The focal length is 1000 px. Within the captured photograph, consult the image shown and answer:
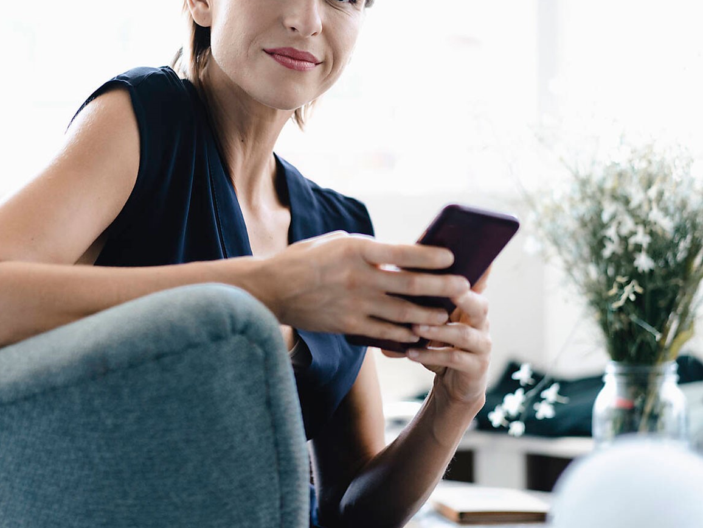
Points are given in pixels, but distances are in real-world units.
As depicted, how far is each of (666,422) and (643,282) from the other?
0.64ft

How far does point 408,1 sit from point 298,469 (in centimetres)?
371

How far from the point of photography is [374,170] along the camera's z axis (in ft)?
13.3

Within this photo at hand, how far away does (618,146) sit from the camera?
1.53 meters

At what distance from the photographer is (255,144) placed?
127cm

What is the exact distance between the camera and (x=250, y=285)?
754 millimetres

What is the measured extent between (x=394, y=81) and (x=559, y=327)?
119 cm

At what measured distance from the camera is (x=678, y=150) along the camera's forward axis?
4.80ft

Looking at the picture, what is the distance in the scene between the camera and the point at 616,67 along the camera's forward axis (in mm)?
3709

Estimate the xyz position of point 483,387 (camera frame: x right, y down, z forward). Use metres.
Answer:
(0.14, 0.13, 1.05)

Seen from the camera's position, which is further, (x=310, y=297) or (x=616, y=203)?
(x=616, y=203)

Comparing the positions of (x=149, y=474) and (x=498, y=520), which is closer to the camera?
(x=149, y=474)

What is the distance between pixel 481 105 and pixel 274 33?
2.72 meters

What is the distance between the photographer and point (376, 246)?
0.76 m

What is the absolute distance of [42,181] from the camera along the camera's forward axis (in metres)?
0.88

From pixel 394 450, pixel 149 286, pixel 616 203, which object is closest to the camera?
pixel 149 286

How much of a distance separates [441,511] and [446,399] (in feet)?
2.67

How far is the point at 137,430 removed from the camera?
0.58 meters

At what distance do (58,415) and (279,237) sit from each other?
694mm

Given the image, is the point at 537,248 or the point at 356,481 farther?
the point at 537,248

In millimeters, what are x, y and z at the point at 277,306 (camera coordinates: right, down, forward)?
(-56, 32, 758)

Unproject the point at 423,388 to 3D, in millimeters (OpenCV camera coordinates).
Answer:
(267, 465, 3755)

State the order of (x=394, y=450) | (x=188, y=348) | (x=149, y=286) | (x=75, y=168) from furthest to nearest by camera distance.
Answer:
(x=394, y=450) → (x=75, y=168) → (x=149, y=286) → (x=188, y=348)
